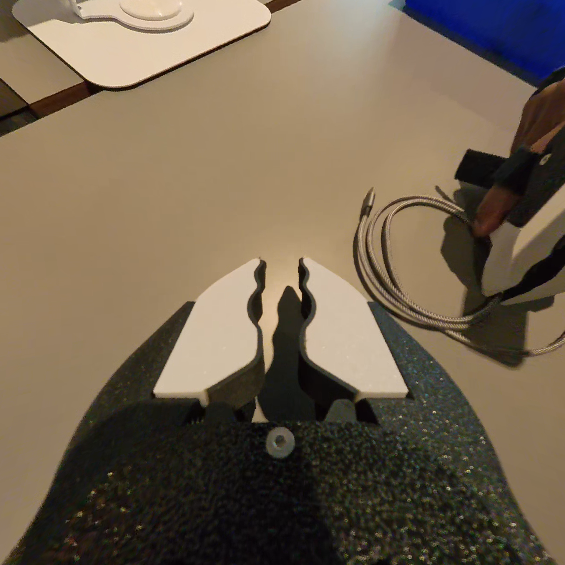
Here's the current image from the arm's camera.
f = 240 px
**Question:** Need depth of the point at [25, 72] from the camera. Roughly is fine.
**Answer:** 8 inches

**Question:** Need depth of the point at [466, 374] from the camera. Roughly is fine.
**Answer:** 6 inches

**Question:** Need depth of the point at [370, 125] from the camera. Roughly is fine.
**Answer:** 9 inches

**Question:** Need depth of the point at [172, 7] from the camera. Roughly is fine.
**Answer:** 10 inches

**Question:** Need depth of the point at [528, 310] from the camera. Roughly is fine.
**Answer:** 7 inches

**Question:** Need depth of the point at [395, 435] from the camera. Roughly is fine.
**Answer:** 2 inches

